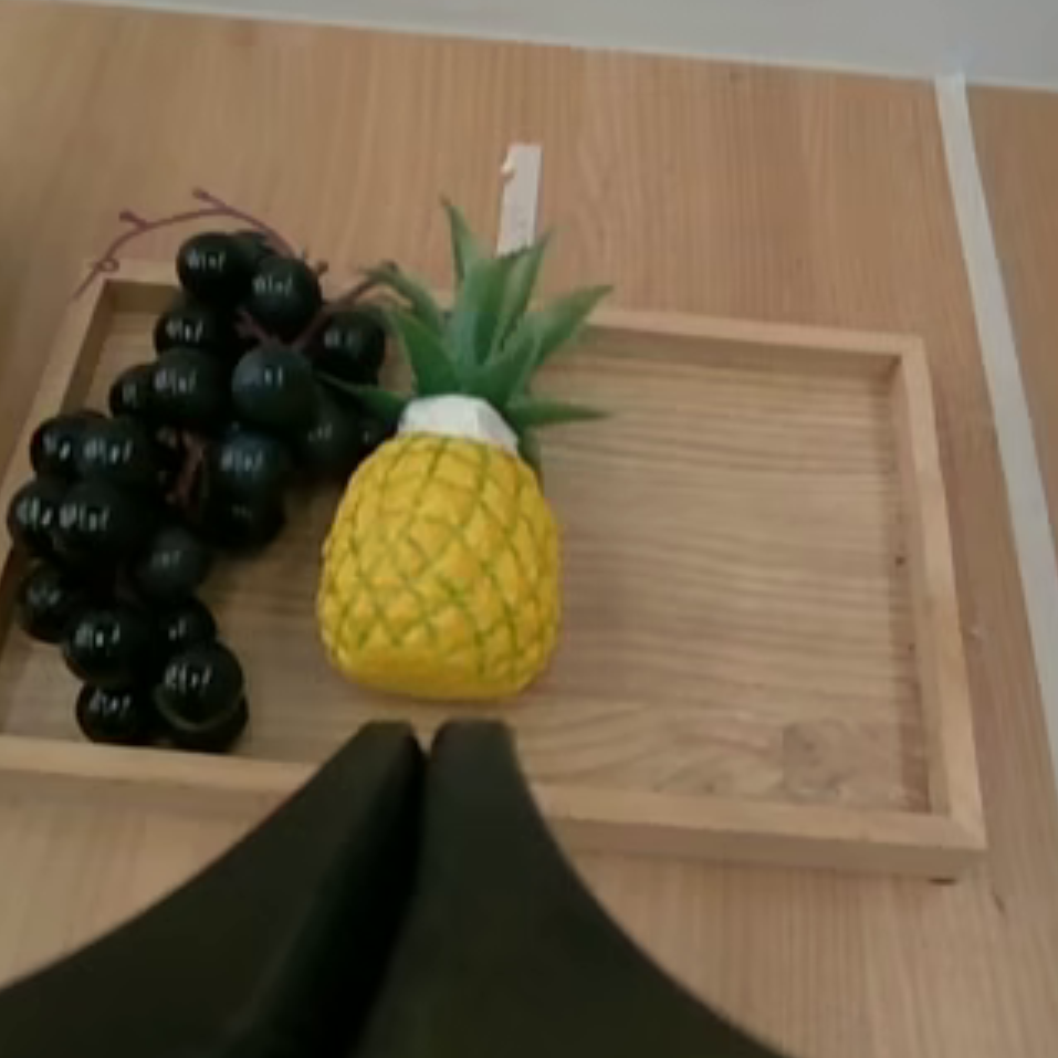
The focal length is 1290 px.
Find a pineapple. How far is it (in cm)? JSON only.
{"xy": [442, 608], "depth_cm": 29.5}
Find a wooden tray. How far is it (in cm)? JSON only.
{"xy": [751, 698], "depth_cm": 34.5}
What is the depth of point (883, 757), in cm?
33.8
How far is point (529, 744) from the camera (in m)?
0.33
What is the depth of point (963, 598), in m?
0.38
